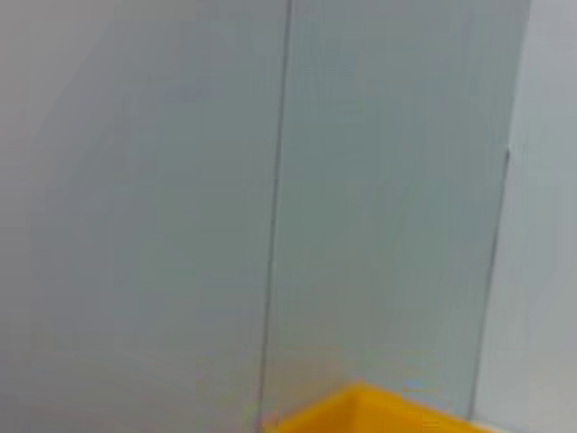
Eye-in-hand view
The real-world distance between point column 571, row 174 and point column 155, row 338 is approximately 0.530 m.
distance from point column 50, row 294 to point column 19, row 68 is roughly 0.114 m
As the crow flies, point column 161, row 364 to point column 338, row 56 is 0.250 m.
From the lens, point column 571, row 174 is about 0.826 m away.
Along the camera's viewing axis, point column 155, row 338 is 0.467 m out.
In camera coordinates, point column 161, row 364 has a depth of 0.476 m.
